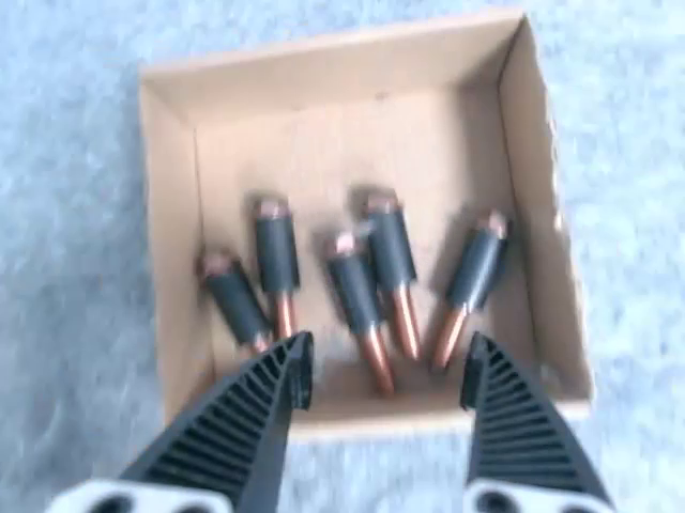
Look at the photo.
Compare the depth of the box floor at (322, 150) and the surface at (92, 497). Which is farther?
The box floor at (322, 150)
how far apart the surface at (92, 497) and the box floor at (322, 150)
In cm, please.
18.2 centimeters
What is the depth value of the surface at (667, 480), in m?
0.203 meters
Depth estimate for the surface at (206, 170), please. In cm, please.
23.4 centimeters
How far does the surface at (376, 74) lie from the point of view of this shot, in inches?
8.2 inches
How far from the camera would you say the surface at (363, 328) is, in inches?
8.1 inches
